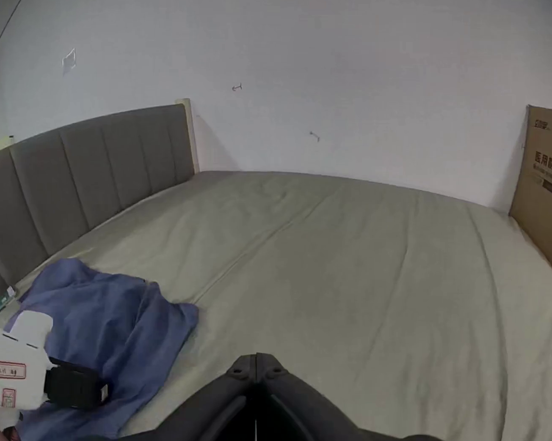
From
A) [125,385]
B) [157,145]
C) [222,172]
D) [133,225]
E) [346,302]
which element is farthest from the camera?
[222,172]

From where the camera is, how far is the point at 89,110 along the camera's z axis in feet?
4.075

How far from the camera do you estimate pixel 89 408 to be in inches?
6.31

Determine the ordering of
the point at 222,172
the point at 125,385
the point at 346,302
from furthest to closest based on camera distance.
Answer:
1. the point at 222,172
2. the point at 346,302
3. the point at 125,385

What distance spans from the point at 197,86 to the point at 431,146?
3.418ft

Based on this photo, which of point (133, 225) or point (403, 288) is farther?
point (133, 225)

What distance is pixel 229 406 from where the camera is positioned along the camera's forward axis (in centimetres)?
6.2

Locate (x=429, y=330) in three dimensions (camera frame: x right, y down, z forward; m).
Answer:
(0.227, 0.148, 0.279)

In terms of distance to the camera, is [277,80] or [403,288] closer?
[403,288]

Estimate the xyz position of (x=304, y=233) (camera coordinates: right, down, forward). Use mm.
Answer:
(65, 29, 539)

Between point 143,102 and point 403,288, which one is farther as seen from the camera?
point 143,102

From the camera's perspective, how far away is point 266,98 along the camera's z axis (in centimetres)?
95.2

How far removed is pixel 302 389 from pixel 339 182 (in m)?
0.889

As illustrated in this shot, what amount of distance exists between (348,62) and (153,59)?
0.949m

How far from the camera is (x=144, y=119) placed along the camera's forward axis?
79.5 cm

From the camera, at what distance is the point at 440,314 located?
12.00 inches

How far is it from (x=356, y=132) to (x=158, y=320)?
921mm

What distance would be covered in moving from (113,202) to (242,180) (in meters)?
0.490

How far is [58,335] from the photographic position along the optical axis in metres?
0.236

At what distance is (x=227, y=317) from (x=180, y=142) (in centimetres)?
92.5

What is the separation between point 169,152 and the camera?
94.5cm

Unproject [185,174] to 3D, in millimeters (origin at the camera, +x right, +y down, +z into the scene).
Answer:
(-414, -222, 1057)

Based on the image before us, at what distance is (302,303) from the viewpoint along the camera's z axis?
1.118 ft
